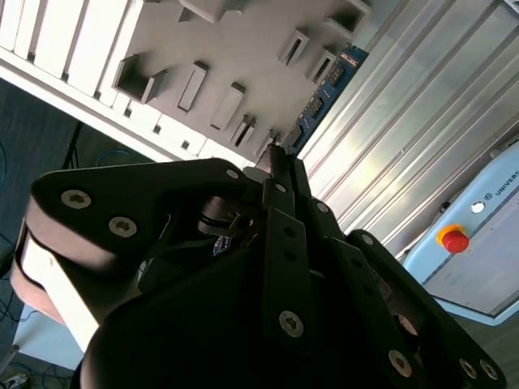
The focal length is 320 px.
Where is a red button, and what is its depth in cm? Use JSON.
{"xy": [455, 241], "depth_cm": 40.0}
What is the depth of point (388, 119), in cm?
38.4
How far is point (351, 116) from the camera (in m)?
0.384
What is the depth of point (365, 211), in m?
0.451
